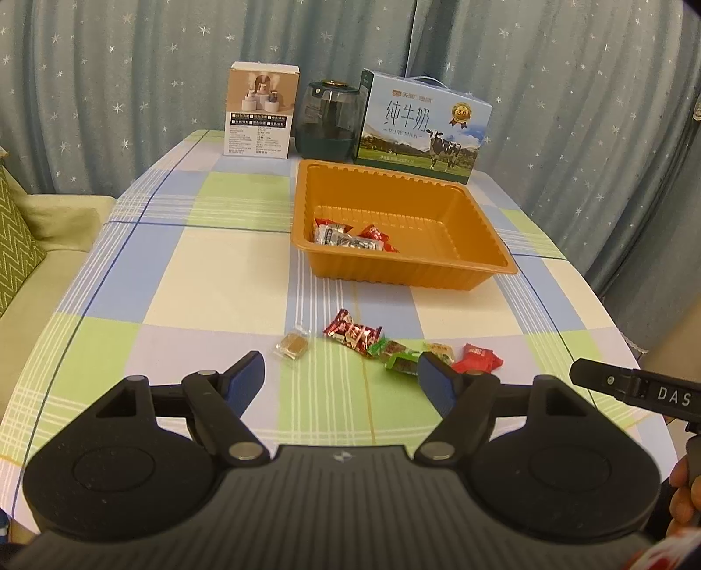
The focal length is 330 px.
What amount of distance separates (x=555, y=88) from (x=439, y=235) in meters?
0.727

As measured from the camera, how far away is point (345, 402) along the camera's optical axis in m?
0.268

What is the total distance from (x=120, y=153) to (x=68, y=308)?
720 millimetres

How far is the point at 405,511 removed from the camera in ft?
0.144

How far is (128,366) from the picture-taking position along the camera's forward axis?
0.244 meters

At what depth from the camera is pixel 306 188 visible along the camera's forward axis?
40.4cm

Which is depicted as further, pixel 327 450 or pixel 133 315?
pixel 133 315

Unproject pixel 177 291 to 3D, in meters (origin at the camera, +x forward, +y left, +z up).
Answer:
(0.324, 0.179, -0.016)

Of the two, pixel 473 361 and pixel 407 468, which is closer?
pixel 407 468

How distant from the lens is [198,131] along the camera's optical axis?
0.705m

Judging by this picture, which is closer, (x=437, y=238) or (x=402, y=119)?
(x=437, y=238)

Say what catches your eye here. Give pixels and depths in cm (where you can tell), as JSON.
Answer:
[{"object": "white product box", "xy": [261, 112], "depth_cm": 56.0}, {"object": "dark green jar", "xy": [329, 121], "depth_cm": 58.5}, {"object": "red-and-white candy", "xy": [355, 333], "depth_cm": 31.0}, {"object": "red packet", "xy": [478, 358], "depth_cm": 29.4}, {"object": "blue milk carton", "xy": [421, 123], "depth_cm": 60.8}, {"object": "clear-wrapped brown cube", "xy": [292, 345]}]

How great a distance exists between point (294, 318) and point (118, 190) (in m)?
0.885

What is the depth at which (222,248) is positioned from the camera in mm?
390

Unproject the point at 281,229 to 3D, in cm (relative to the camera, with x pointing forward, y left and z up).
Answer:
(44.0, 8.3, 6.4)

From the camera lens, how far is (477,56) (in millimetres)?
676

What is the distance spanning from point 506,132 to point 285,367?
92.5 cm

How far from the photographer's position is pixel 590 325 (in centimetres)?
40.5
